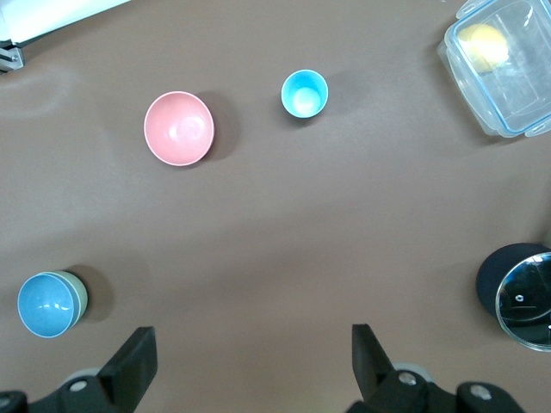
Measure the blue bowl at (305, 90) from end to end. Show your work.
Physical span ≈ 8.6 cm
Opposite edges: (304, 70), (304, 117)
Span in pixels = 117 - 70 = 47 px
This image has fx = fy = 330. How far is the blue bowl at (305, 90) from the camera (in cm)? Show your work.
Depth = focal length · physical span / span in pixels = 330 · 8.6 / 47 = 60.4 cm
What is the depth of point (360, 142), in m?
0.62
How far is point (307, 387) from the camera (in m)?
0.70
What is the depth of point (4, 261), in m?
0.76
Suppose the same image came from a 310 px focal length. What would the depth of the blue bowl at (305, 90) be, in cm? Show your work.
Depth = focal length · physical span / span in pixels = 310 · 8.6 / 47 = 56.7 cm
